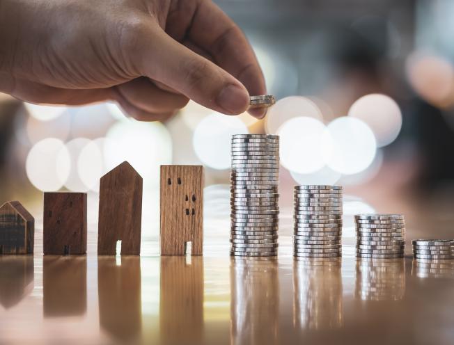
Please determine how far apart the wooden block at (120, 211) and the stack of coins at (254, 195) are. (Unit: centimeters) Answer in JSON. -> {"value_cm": 7}
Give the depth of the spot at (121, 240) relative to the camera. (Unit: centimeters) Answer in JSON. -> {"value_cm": 51}
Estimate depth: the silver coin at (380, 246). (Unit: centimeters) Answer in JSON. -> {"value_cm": 50}
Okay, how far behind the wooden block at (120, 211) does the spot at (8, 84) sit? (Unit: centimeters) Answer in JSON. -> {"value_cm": 10}
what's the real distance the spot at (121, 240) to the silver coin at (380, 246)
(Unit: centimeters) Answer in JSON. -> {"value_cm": 13}
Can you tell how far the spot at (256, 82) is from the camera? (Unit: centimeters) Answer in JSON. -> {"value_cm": 62}
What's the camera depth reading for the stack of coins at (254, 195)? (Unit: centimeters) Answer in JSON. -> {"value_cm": 50}
